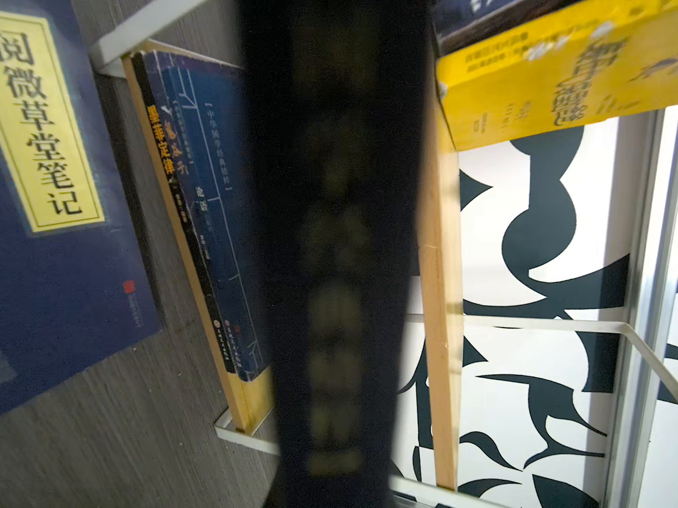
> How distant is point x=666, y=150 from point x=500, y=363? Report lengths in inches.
12.1
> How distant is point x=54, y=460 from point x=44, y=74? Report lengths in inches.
7.7
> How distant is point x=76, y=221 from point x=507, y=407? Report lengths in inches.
22.2
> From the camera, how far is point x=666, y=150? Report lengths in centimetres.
26.8
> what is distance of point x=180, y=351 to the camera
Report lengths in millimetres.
236
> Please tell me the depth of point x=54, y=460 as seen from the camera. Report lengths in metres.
0.164
